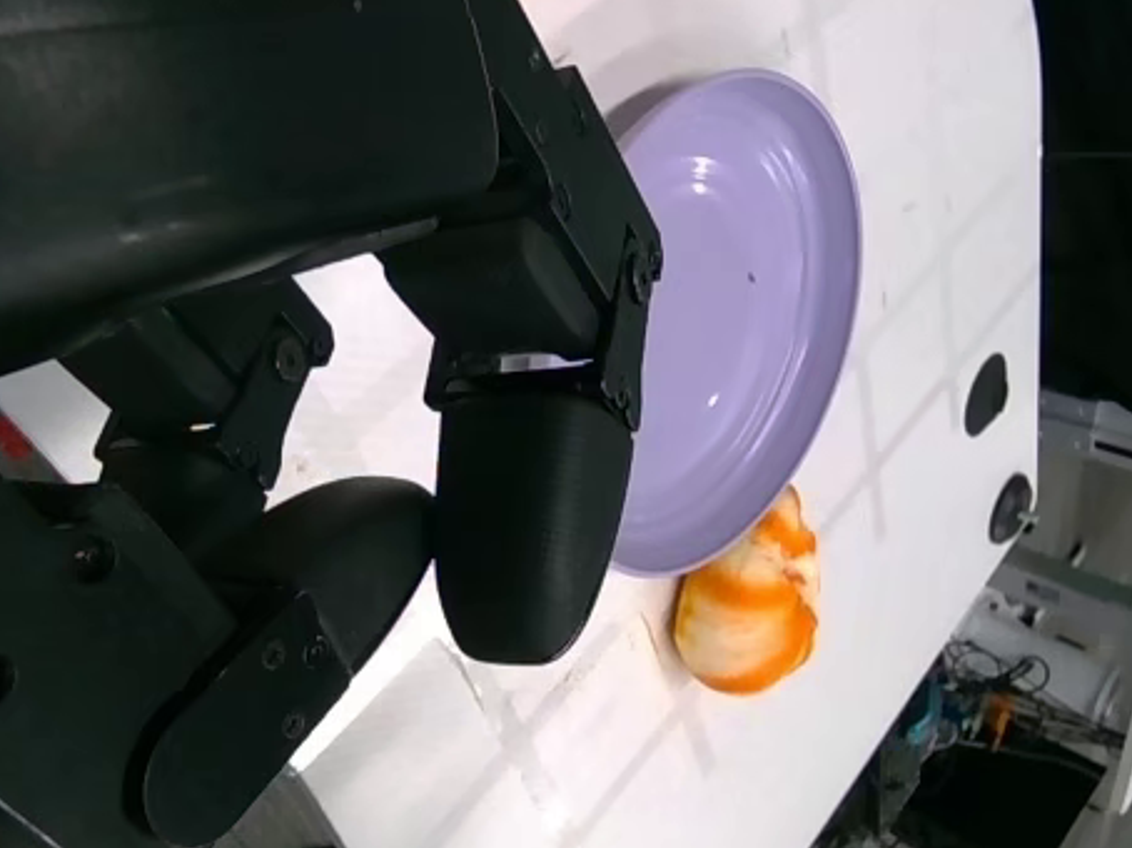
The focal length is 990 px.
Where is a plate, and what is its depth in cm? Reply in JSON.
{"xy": [766, 268], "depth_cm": 43.4}
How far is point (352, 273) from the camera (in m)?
0.29
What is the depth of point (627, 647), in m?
0.45
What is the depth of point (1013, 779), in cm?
268.5
